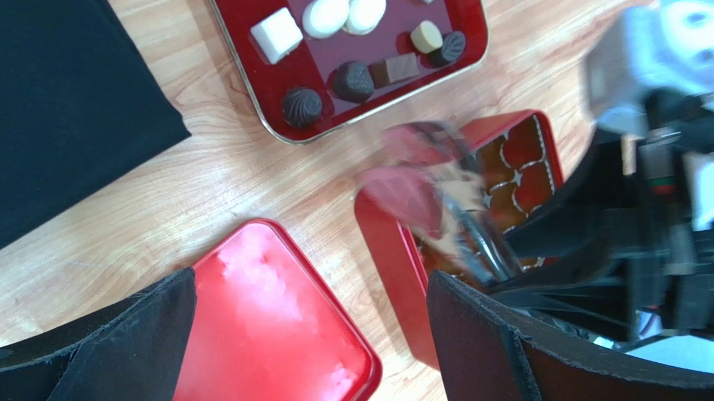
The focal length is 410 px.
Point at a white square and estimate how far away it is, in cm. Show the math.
Location: (277, 32)
Edges: (260, 47), (296, 24)
Size in pixels = √((296 - 260)² + (47 - 24)²) = 43 px
Real size ≈ 2.9 cm
Depth = focal length · real size / size in pixels = 410 · 2.9 / 43 = 27.7 cm
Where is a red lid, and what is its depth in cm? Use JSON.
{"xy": [279, 377], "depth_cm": 32.0}
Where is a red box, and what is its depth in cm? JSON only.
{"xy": [398, 259], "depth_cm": 31.9}
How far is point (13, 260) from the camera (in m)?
0.234
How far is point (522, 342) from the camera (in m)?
0.083
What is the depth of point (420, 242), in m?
0.326
